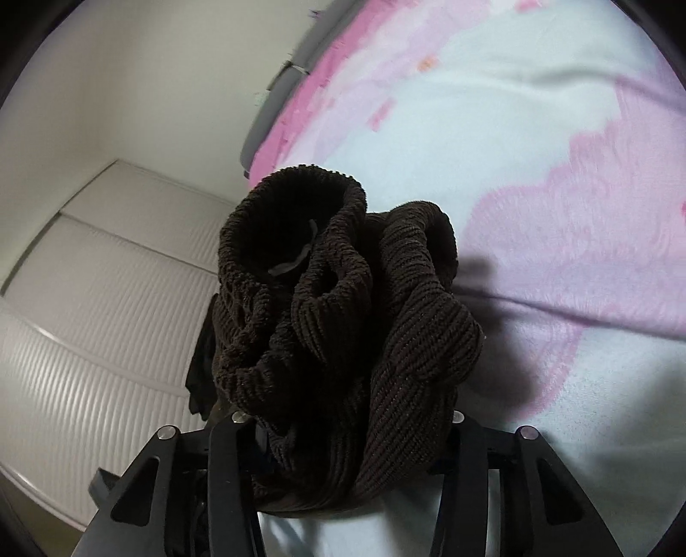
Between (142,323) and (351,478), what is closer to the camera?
(351,478)

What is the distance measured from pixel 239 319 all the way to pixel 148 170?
2843 mm

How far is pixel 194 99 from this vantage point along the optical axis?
57.79 inches

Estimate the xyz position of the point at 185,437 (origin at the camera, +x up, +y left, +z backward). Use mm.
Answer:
(-49, 56, -68)

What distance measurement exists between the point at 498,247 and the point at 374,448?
0.321ft

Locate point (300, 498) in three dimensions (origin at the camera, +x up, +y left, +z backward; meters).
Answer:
(-0.073, 0.017, -0.073)

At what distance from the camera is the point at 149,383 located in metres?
1.057

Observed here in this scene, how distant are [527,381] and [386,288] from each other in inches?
2.50

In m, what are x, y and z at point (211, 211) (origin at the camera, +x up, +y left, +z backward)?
(0.738, 1.208, -2.031)

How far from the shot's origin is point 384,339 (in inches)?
2.81

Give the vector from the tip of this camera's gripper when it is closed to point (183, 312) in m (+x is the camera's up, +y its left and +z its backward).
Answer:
(-0.078, 1.027, -1.288)

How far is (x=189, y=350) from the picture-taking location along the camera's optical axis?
4.310 feet

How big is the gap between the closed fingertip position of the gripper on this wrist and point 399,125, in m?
0.196

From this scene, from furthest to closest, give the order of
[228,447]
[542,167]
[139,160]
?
[139,160]
[542,167]
[228,447]

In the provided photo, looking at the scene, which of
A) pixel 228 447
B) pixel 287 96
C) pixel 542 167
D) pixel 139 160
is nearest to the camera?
pixel 228 447

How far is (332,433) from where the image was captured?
69 mm

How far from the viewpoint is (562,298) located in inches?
2.86

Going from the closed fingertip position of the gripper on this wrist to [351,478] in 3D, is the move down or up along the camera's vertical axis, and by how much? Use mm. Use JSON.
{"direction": "down", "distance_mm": 20}

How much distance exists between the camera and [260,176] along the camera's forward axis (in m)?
1.348

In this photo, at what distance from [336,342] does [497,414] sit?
72 millimetres

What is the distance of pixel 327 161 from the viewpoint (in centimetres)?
32.2

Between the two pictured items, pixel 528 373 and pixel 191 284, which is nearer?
pixel 528 373

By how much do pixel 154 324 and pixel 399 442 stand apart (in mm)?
1668

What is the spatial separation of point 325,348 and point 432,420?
3.5 centimetres

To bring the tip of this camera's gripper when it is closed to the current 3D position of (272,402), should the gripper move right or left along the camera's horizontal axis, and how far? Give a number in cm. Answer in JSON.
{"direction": "left", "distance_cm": 2.0}

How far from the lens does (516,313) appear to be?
3.57 inches

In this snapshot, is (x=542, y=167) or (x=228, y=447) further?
(x=542, y=167)
